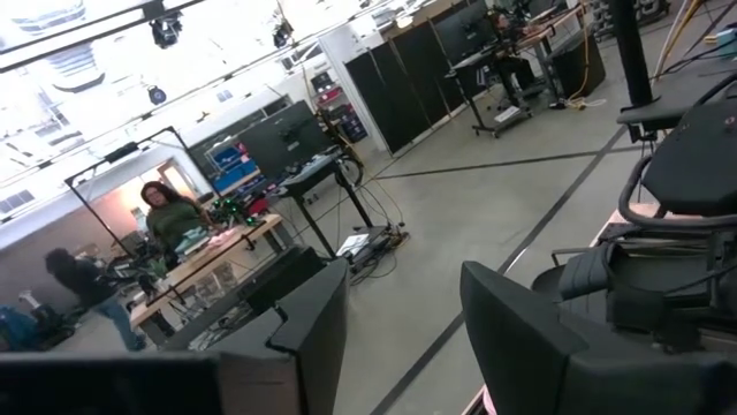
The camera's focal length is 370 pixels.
How far from the camera would you say point (538, 301) is? Don't use digits.
eight centimetres
Guess how far point (578, 181) is from the lens. Don't use digits.
two hundred seventy-one centimetres
From the viewpoint of this shot, is point (488, 248) under 600 centimetres away?
yes
